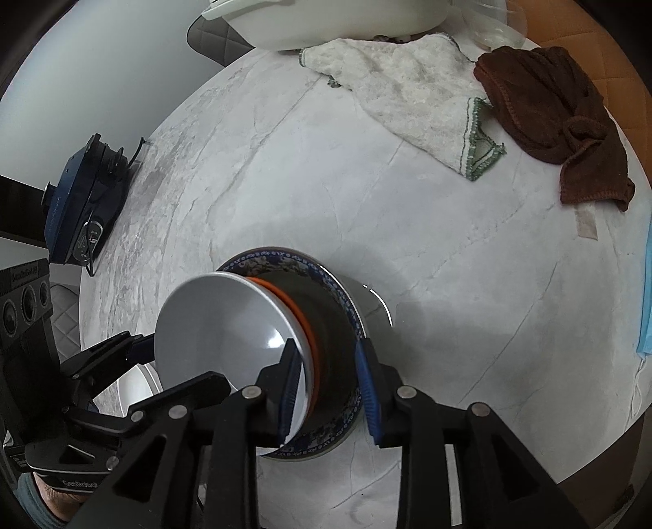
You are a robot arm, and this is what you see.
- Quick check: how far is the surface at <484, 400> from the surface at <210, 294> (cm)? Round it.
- about 20 cm
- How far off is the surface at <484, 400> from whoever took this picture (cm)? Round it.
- about 14 cm
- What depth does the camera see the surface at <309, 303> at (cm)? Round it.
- about 16 cm
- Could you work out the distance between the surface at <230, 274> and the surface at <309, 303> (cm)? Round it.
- about 5 cm
